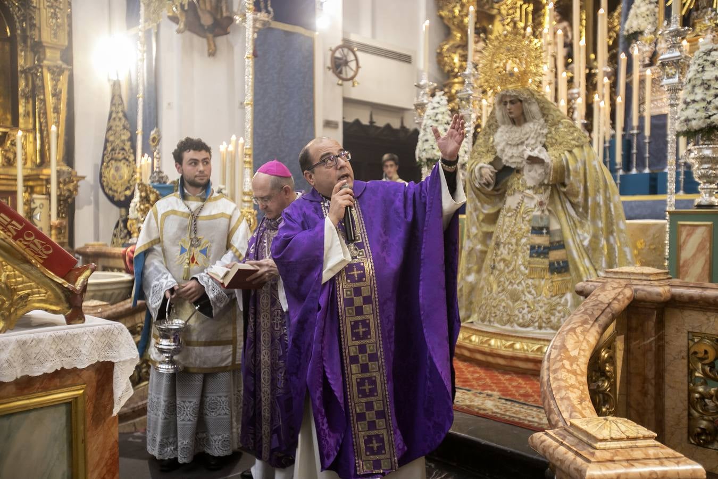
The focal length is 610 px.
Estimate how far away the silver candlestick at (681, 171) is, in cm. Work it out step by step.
Edges: (682, 153), (680, 194)
Physical size: about 37.9 cm
Apparent size = sqrt((682 - 680)^2 + (194 - 153)^2) = 41 px
Depth = focal length * physical size / apparent size = 610 * 37.9 / 41 = 563.9 cm
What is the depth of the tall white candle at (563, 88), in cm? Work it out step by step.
Edges: (562, 71), (562, 111)
Physical size: about 36.6 cm
Apparent size = 111 - 71 = 40 px
Depth = focal length * physical size / apparent size = 610 * 36.6 / 40 = 558.1 cm
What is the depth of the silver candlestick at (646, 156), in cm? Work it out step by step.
Edges: (646, 135), (646, 173)
Physical size: about 40.7 cm
Apparent size = 173 - 135 = 38 px
Depth = focal length * physical size / apparent size = 610 * 40.7 / 38 = 653.3 cm
